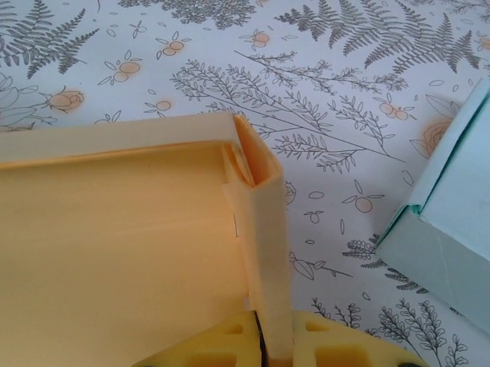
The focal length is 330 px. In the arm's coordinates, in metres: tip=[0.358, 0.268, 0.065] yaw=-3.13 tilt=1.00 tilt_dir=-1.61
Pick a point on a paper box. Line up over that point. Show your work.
Paper box: pixel (464, 236)
Spot straight below the gripper: (276, 327)
Gap right in the image ≈ 0.071 m
Gap up in the image ≈ 0.033 m
Image right, in the arm's axes = (cos(yaw), sin(yaw)) = (cos(-3.13), sin(-3.13)) = (-1.000, -0.012)
Image up, in the arm's axes = (-sin(yaw), cos(yaw)) = (0.012, -1.000)
Move = gap right · image right + gap up · image up = 0.071 · (-1.000, -0.012) + 0.033 · (0.012, -1.000) = (-0.071, -0.034) m
Target = tip + move = (0.358, 0.268) + (-0.071, -0.034) = (0.287, 0.234) m
Length of the move = √((-0.071)² + (-0.034)²) = 0.079 m
Lined up before moving (within 0.02 m)? 0.079 ≥ 0.02, so no
